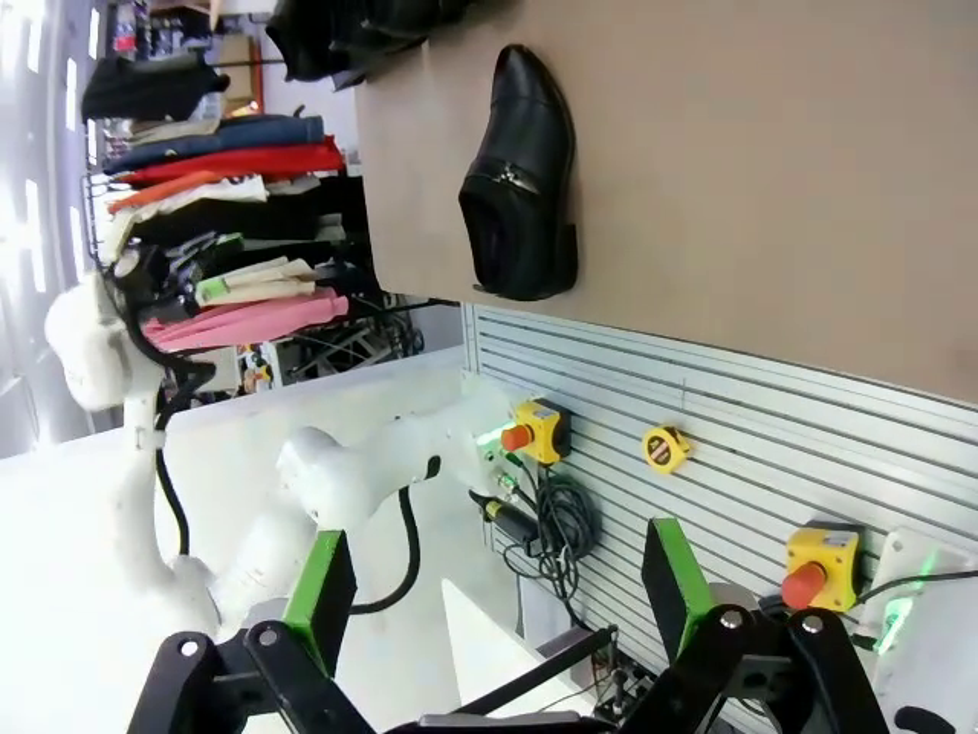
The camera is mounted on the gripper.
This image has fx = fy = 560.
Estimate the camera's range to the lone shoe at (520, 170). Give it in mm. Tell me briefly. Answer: It's 507 mm away.
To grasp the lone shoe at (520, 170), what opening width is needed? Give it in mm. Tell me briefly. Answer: 103 mm or so.
